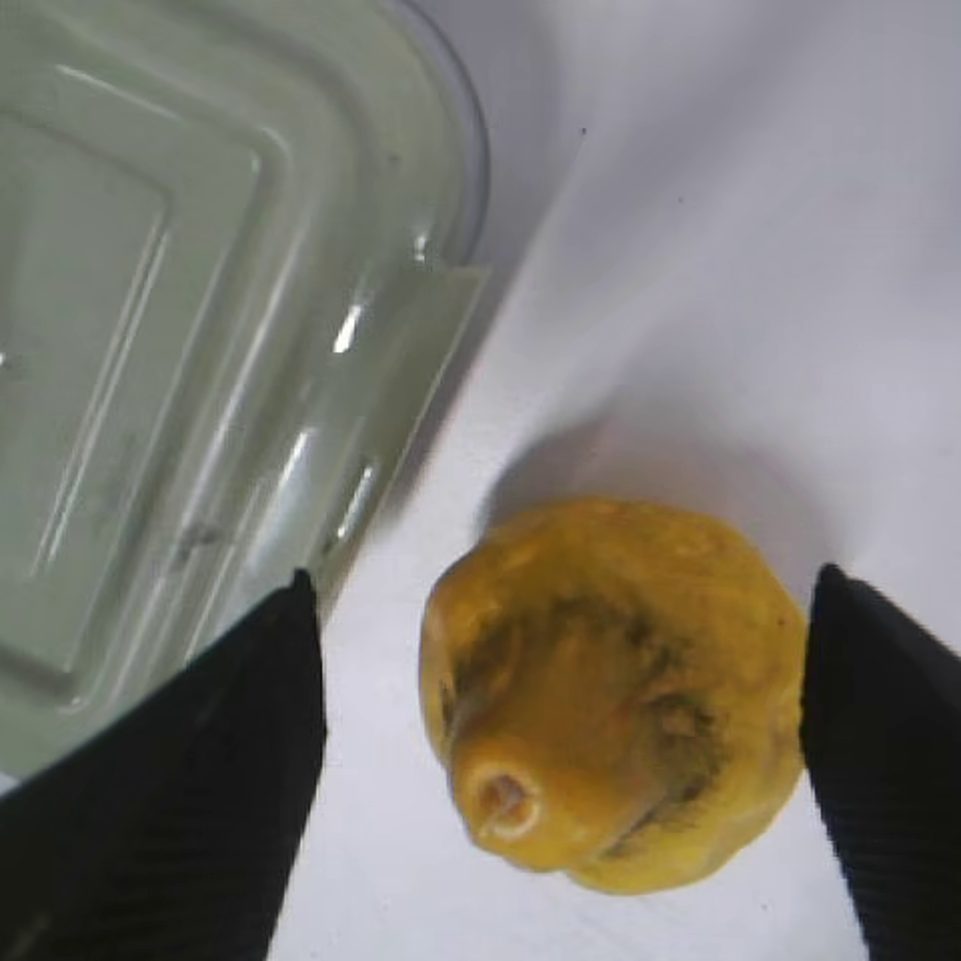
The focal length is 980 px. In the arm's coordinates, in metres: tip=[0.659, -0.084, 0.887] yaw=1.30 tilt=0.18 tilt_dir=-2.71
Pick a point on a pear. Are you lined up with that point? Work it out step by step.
Pear: at (617, 693)
Going straight down, the gripper lands at: (604, 436)
Gap right in the picture ≈ 0.005 m
Gap up in the picture ≈ -0.026 m
Picture right, in the arm's axes = (cos(yaw), sin(yaw)) = (cos(1.30), sin(1.30)) = (0.267, 0.964)
Picture up, in the arm's axes = (-sin(yaw), cos(yaw)) = (-0.964, 0.267)
Move = gap right · picture right + gap up · picture up = 0.005 · (0.267, 0.964) + (-0.026) · (-0.964, 0.267) = (0.026, -0.002) m
Target = tip + move = (0.659, -0.084) + (0.026, -0.002) = (0.685, -0.086) m
Distance to move = √(0.026² + (-0.002)²) = 0.026 m
Lined up (within 0.02 m)? 0.026 ≥ 0.02, so no
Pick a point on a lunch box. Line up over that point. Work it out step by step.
Lunch box: at (149, 341)
Going straight down, the gripper lands at: (604, 436)
Gap right in the picture ≈ -0.098 m
Gap up in the picture ≈ 0.020 m
Picture right, in the arm's axes = (cos(yaw), sin(yaw)) = (cos(1.30), sin(1.30)) = (0.267, 0.964)
Picture up, in the arm's axes = (-sin(yaw), cos(yaw)) = (-0.964, 0.267)
Move = gap right · picture right + gap up · picture up = -0.098 · (0.267, 0.964) + 0.020 · (-0.964, 0.267) = (-0.045, -0.089) m
Target = tip + move = (0.659, -0.084) + (-0.045, -0.089) = (0.614, -0.173) m
Distance to move = √((-0.045)² + (-0.089)²) = 0.100 m
Lined up before moving (within 0.02 m)? 0.100 ≥ 0.02, so no
